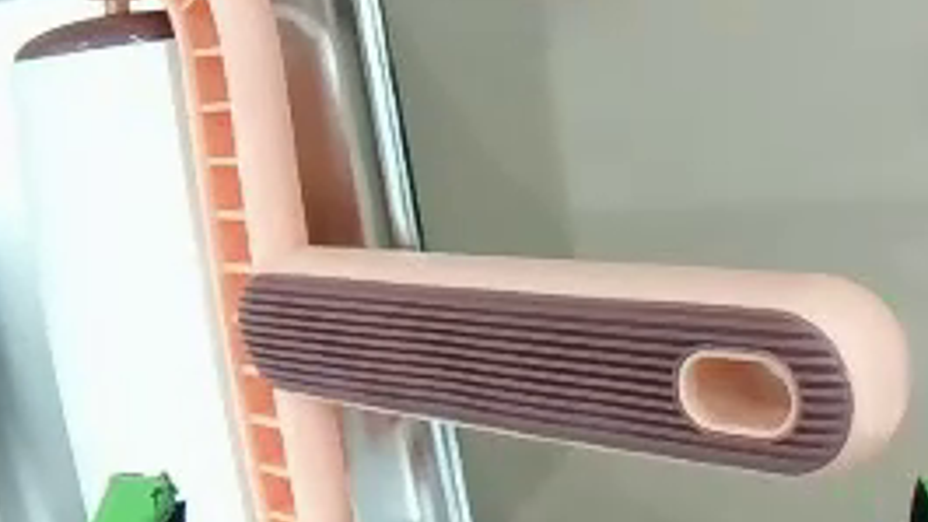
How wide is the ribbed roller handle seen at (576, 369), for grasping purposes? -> I'd put it at 2.4 centimeters.
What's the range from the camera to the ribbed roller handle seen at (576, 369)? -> 16.2 centimeters, roughly.
